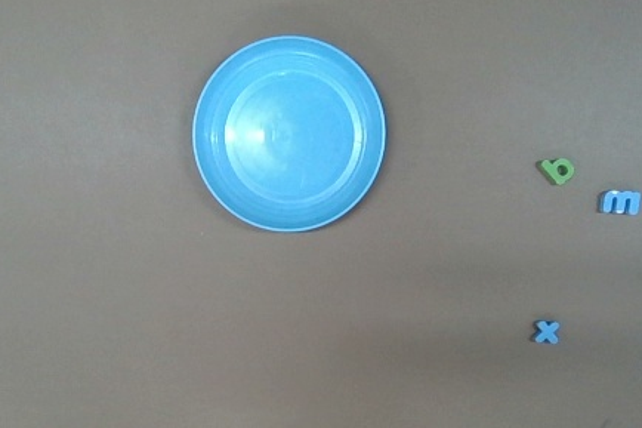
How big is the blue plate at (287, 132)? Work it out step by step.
Physical size ≈ 20.0 cm
Opposite edges: (289, 36), (289, 231)
Apparent size = 231 − 36 = 195 px
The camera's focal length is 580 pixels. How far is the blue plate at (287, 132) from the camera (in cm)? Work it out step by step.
Distance = focal length × physical size / apparent size = 580 × 20.0 / 195 = 59.5 cm
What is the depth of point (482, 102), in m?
0.60
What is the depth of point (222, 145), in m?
0.61
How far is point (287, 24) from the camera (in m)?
0.60
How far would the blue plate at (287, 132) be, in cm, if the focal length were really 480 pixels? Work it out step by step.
Distance = focal length × physical size / apparent size = 480 × 20.0 / 195 = 49.2 cm
